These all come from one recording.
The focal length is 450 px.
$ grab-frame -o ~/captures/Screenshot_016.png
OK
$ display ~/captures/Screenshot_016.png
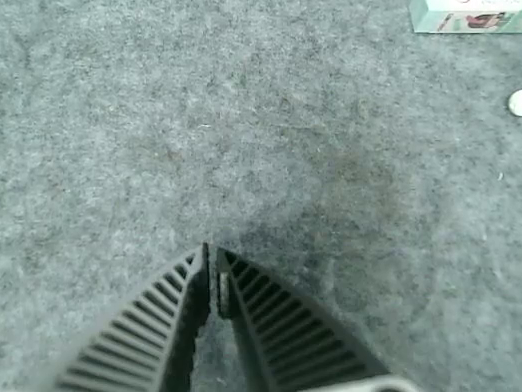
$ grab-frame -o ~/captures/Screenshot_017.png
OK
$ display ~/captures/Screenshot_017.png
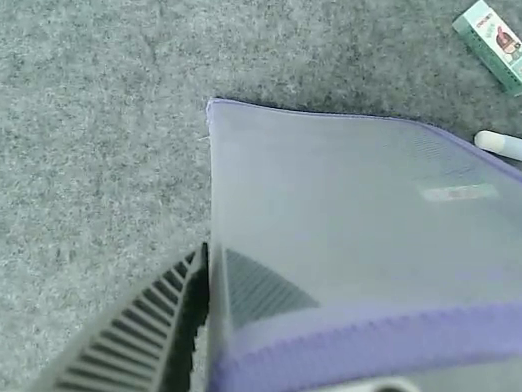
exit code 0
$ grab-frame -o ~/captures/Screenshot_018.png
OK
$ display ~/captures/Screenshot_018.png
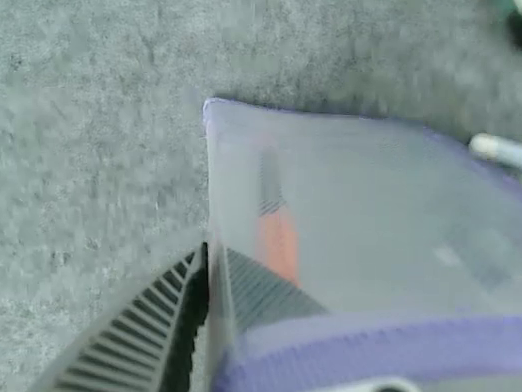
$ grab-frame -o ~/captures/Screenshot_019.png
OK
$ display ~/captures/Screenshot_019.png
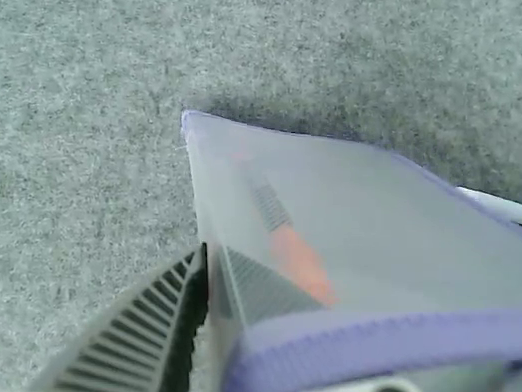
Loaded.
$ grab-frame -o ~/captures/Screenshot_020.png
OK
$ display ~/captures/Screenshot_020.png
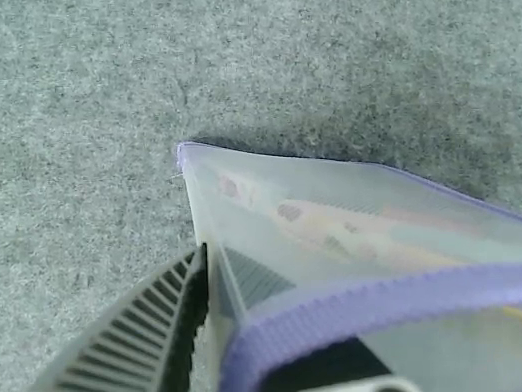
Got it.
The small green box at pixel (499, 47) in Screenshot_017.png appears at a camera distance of 26.5 cm.
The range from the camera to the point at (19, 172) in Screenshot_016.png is 16.6 cm.
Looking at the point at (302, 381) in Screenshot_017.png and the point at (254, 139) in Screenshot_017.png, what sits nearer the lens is the point at (302, 381) in Screenshot_017.png.
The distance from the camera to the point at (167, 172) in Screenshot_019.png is 28.9 cm.
